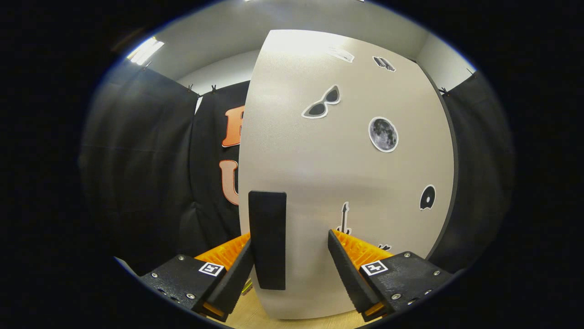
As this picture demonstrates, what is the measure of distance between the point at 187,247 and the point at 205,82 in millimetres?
1554

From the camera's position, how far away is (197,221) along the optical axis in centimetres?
74.9

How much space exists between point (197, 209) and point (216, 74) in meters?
1.34

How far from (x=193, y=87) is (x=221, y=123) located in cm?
80.5

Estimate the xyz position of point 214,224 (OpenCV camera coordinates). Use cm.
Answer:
(-50.5, 38.1, 76.8)

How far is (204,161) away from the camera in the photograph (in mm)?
818

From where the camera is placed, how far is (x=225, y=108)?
0.84 metres

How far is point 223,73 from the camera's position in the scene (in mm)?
951

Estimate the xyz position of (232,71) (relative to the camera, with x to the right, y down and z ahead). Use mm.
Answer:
(-551, -977, 933)

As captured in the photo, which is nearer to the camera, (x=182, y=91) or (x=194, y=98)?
(x=182, y=91)

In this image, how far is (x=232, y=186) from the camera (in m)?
0.76

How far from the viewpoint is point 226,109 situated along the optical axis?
0.83m

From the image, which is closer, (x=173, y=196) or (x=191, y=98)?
(x=173, y=196)

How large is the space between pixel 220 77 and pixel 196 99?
12.19 inches

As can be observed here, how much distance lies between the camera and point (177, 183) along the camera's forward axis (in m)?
0.72

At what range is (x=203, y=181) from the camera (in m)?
0.80

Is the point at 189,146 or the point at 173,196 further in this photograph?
the point at 189,146

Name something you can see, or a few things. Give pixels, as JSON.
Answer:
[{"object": "small guitar", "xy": [344, 218]}, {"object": "shoe cabinet door", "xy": [346, 173]}, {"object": "round moon", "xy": [383, 134]}]
